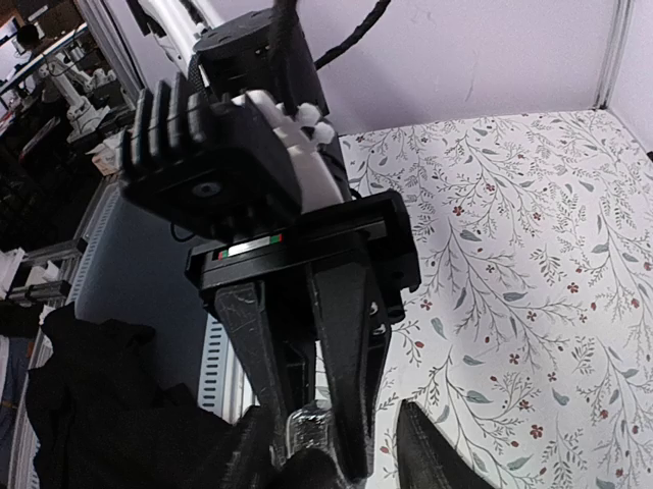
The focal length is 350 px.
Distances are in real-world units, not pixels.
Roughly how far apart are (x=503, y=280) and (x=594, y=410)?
210 mm

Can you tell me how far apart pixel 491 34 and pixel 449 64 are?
0.109 m

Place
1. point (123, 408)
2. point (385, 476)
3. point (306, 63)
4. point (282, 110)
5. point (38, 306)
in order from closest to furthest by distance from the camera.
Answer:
point (282, 110)
point (306, 63)
point (385, 476)
point (123, 408)
point (38, 306)

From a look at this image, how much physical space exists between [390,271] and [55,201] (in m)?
3.361

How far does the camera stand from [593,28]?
1.567 ft

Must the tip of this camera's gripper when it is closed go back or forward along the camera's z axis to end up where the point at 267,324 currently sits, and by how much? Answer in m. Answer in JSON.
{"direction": "forward", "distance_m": 0.028}

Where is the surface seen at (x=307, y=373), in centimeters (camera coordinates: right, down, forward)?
(-0.9, 5.6, 14.1)

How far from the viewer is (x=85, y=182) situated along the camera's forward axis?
2.451 m

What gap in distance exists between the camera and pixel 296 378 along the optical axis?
0.422ft

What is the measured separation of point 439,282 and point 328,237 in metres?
0.346

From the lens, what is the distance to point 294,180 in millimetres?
99

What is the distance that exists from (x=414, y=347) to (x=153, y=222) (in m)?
0.542

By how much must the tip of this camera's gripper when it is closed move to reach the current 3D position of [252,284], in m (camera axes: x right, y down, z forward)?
(-0.030, -0.037, 0.035)

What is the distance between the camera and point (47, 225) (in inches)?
88.09

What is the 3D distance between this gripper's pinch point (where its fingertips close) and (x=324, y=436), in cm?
1.0

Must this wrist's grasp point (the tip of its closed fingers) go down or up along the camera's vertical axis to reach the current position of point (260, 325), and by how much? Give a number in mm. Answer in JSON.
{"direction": "up", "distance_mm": 23}

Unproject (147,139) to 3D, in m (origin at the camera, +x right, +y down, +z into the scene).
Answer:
(-0.039, -0.022, 0.066)

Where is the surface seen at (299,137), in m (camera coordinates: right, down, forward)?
(-0.009, -0.034, 0.107)

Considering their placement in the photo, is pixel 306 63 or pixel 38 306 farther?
pixel 38 306

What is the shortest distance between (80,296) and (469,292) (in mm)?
698

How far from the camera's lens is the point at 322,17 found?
1.723 ft

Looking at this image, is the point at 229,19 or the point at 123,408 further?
the point at 229,19

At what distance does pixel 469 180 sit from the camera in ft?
1.742

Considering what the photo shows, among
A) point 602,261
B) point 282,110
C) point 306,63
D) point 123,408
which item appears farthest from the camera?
point 602,261

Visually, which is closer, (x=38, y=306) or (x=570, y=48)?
(x=570, y=48)

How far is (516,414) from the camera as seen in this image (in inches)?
12.57

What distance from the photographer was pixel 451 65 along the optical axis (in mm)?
598
